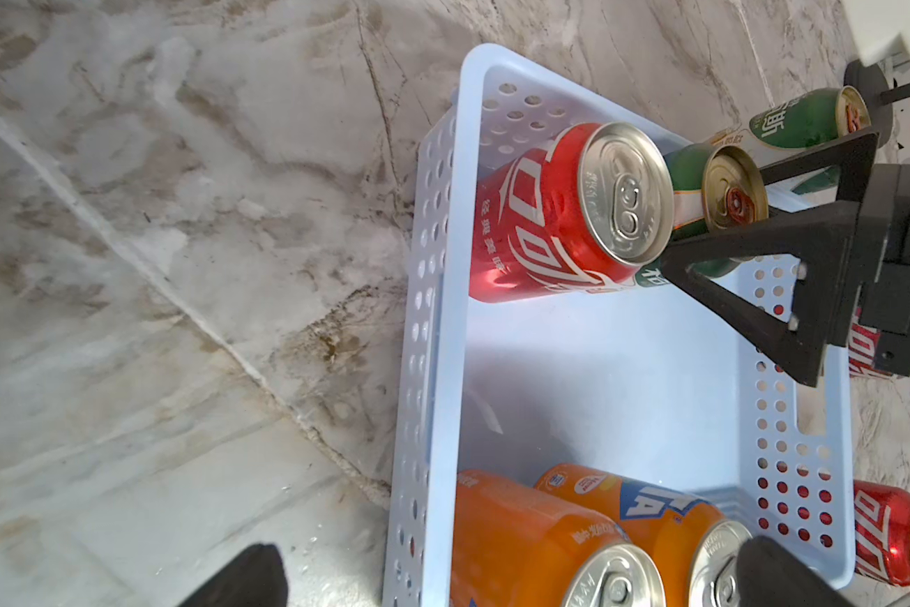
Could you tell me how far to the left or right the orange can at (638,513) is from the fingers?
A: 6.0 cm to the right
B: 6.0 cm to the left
A: 6.0 cm to the right
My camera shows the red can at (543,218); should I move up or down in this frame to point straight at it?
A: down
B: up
B: up
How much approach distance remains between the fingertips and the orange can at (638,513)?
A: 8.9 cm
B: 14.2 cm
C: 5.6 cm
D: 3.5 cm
A: 8.9 cm
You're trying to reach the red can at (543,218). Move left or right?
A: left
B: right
B: right
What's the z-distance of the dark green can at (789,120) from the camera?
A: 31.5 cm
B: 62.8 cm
A: 31.5 cm
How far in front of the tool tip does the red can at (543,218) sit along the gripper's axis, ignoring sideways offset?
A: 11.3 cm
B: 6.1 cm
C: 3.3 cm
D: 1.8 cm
A: 11.3 cm
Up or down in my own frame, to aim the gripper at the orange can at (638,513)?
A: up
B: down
B: down
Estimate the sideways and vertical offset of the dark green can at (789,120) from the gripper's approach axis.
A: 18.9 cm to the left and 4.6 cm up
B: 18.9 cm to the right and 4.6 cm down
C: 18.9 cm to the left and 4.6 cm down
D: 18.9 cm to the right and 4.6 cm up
D: 18.9 cm to the right and 4.6 cm up
